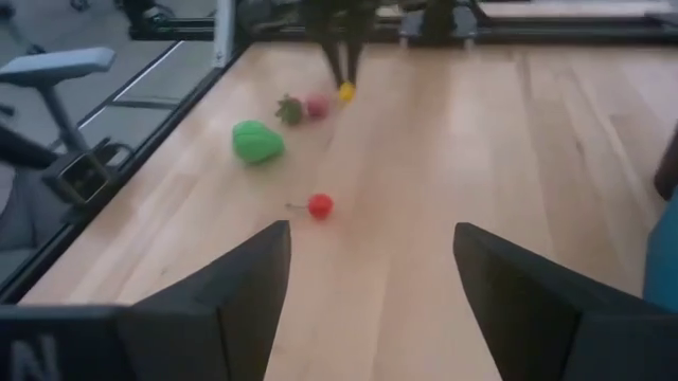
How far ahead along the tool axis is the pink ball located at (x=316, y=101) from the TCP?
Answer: Close to 15.1in.
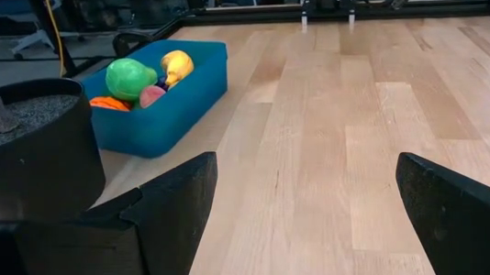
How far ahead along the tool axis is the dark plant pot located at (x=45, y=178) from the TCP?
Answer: Close to 4.4in.
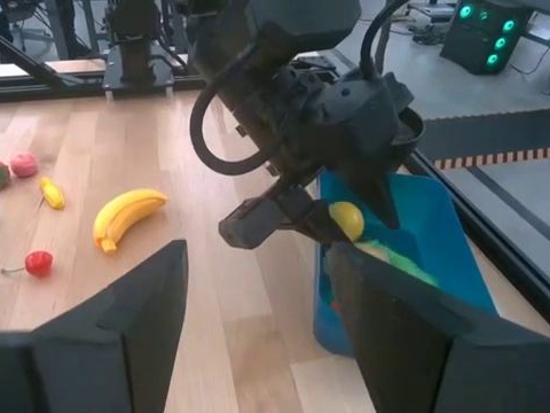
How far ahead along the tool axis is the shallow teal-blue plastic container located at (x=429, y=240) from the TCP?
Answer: Close to 9.9in.
